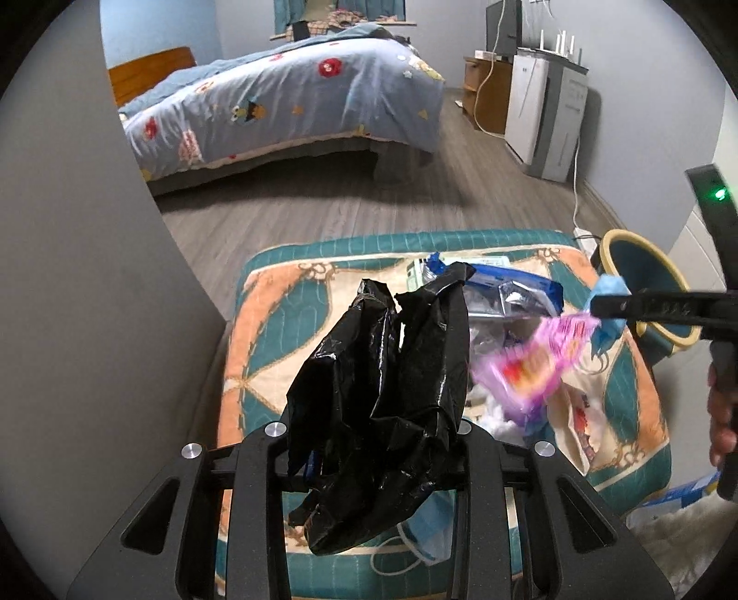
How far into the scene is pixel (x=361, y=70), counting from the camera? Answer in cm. 65.1
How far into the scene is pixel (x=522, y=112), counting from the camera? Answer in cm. 95.3
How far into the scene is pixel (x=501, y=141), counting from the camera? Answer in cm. 133.9
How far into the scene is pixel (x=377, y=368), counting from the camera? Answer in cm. 9.0
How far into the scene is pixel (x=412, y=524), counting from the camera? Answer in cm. 17.3
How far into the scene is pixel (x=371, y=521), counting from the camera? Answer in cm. 6.9
